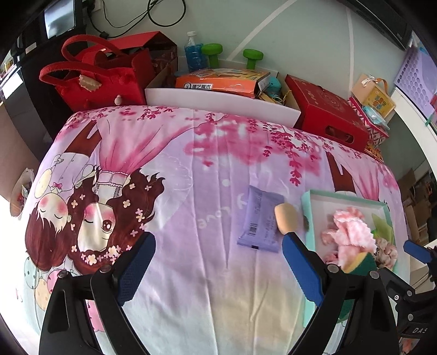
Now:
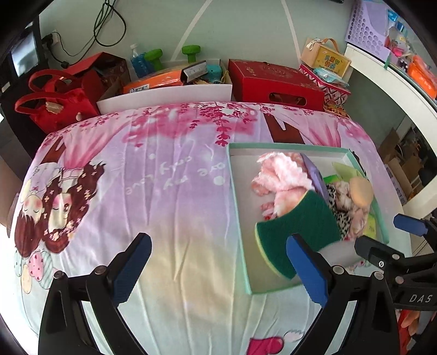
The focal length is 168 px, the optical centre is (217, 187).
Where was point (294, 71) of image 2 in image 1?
[344, 103]
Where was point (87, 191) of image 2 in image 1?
[140, 211]
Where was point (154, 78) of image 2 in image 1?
[218, 79]
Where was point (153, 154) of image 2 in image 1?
[227, 180]
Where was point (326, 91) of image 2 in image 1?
[370, 131]
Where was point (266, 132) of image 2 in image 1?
[329, 175]
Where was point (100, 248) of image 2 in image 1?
[166, 289]
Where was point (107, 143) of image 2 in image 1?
[162, 148]
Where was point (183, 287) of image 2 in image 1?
[257, 325]
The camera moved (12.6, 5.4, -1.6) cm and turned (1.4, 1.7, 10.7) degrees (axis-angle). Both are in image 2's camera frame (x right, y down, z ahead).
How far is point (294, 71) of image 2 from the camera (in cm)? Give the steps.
In image 1: (344, 103)
Lens distortion: too large to triangulate
Depth by eye ≈ 54.4 cm
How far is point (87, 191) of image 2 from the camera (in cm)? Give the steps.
In image 1: (140, 211)
Lens distortion: too large to triangulate
Depth by eye ≈ 24.0 cm
